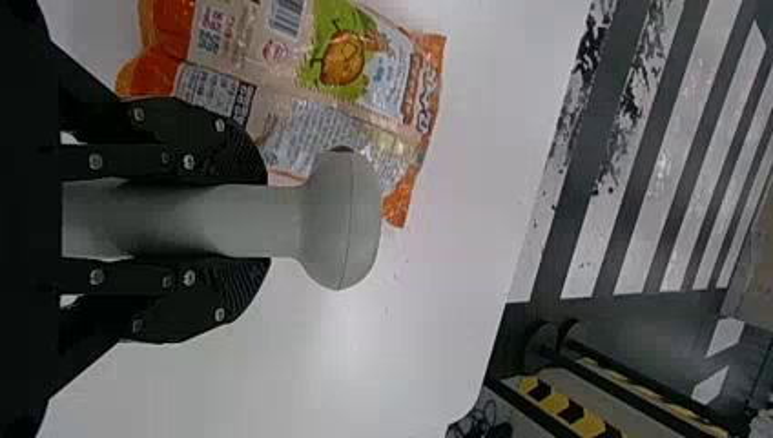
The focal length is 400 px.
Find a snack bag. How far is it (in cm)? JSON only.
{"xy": [305, 68], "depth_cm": 24.2}
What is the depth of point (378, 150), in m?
0.30
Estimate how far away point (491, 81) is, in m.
0.43
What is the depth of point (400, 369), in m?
0.46
